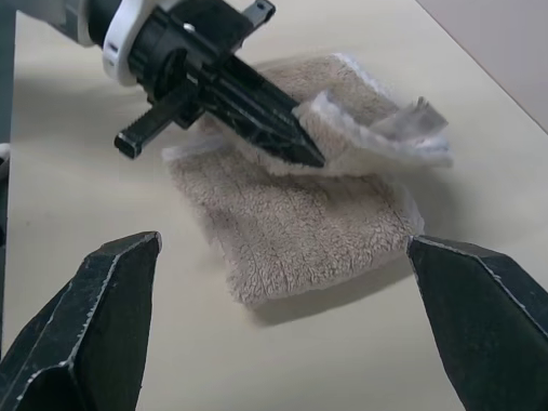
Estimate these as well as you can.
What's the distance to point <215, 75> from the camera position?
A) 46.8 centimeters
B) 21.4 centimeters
B
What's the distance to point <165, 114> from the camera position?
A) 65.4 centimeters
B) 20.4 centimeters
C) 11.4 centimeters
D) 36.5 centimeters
B
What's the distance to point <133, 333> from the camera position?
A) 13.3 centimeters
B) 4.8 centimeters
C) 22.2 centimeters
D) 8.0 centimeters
D
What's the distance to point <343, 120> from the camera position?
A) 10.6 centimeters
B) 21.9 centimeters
B
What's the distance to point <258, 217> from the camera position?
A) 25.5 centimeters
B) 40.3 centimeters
A
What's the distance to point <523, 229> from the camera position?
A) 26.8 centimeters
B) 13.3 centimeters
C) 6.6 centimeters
A
